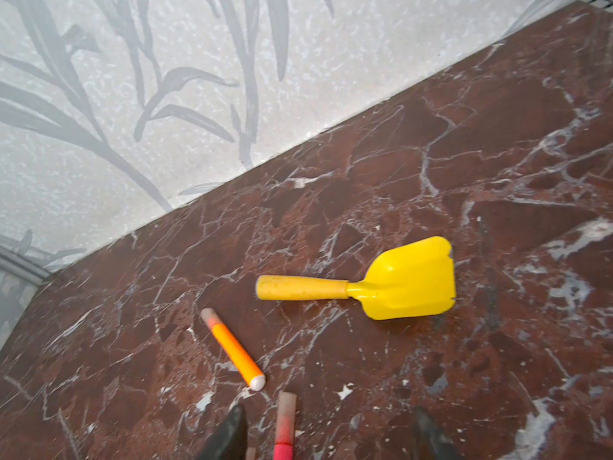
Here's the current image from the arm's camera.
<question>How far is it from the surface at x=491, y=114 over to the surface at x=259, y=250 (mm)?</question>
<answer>~333 mm</answer>
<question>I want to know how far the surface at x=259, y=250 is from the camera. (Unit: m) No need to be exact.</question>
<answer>I'd say 0.43 m.</answer>
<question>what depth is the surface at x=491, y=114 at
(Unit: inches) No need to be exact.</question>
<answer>It's 14 in away.</answer>
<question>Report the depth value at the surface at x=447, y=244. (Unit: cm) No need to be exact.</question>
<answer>I'd estimate 27 cm.</answer>
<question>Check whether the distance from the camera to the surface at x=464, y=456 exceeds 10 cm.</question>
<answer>yep</answer>
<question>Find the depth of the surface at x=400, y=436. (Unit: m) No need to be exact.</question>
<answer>Maybe 0.22 m.</answer>
